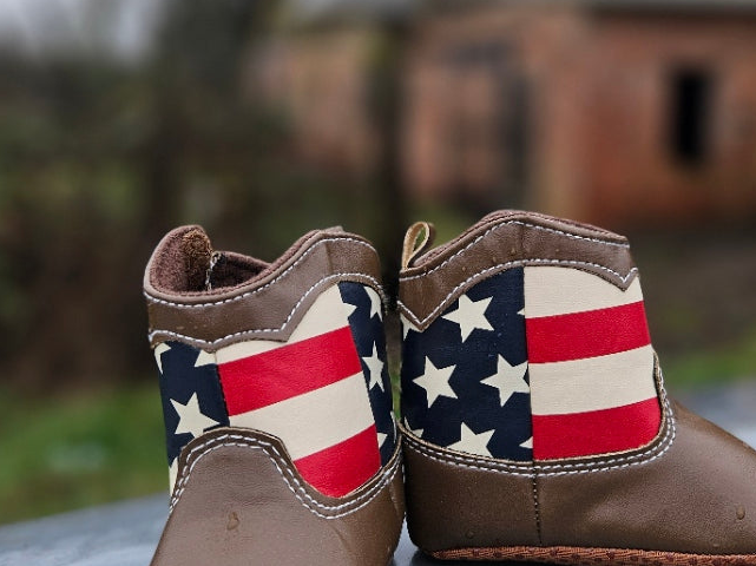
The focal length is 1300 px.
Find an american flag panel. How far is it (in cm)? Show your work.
Pixel: (534, 367)
Opposite edges: (402, 379), (652, 359)
Size in the image = sqrt((652 - 402)^2 + (379 - 359)^2) = 251 px
True size: about 7.0 cm
Depth = focal length * true size / size in the image = 1300 * 7.0 / 251 = 36.3 cm
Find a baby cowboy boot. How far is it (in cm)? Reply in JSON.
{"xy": [263, 491], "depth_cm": 33.1}
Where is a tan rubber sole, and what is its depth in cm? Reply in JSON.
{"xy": [629, 558], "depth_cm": 36.3}
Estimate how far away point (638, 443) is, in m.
0.36
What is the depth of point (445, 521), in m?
0.37
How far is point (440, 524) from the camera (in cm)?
37.4
